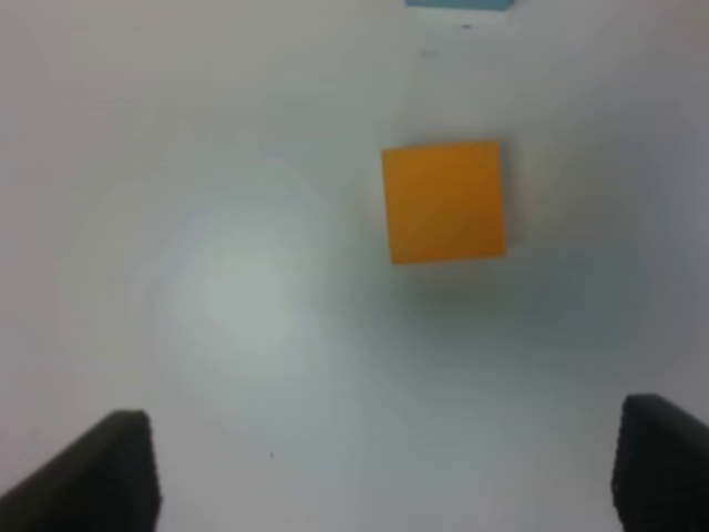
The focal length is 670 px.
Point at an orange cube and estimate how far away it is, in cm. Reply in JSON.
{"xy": [445, 202], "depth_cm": 23.7}
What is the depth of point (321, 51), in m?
0.280
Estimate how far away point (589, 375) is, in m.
0.277
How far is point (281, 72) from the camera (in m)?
0.281
